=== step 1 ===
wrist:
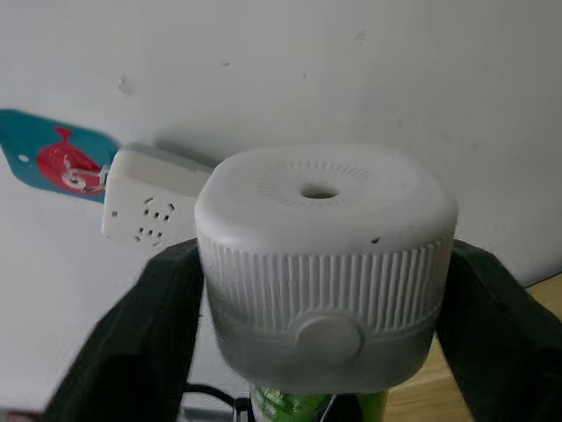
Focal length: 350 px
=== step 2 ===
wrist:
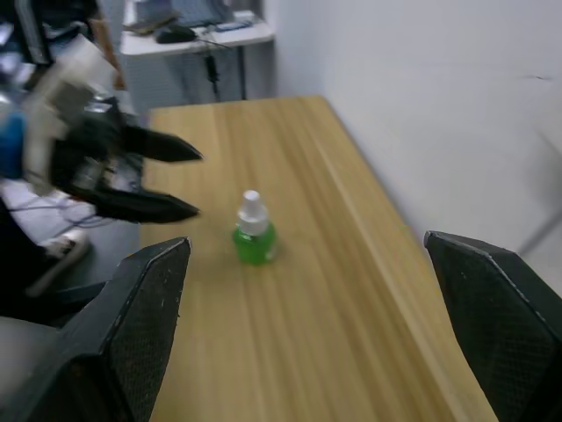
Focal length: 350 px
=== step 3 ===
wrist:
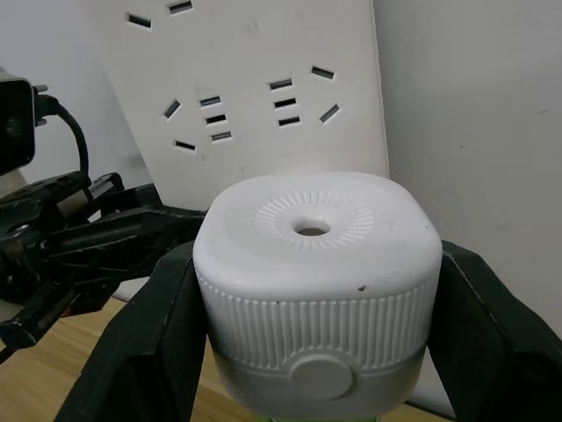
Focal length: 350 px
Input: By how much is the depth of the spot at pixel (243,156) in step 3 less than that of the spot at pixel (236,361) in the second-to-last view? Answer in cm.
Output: 16.2 centimetres
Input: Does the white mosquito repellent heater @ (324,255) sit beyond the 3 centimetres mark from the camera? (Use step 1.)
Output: yes
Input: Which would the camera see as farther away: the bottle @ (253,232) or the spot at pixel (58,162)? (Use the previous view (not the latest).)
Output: the bottle @ (253,232)
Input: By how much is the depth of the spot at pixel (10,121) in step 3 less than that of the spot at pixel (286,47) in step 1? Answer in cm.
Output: 4.1 centimetres
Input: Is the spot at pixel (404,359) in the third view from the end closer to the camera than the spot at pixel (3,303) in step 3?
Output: yes
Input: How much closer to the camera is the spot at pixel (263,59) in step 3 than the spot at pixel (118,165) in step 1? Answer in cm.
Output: 9.9 centimetres
